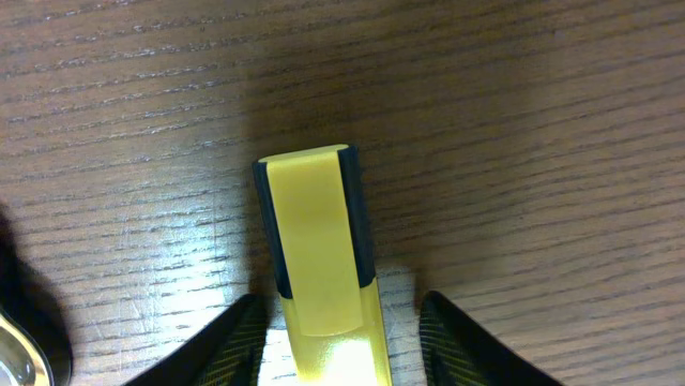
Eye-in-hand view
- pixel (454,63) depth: 9 cm
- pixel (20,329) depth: 9 cm
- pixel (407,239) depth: 10 cm
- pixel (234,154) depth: 9 cm
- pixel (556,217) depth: 10 cm
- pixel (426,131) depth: 9 cm
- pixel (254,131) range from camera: 9 cm
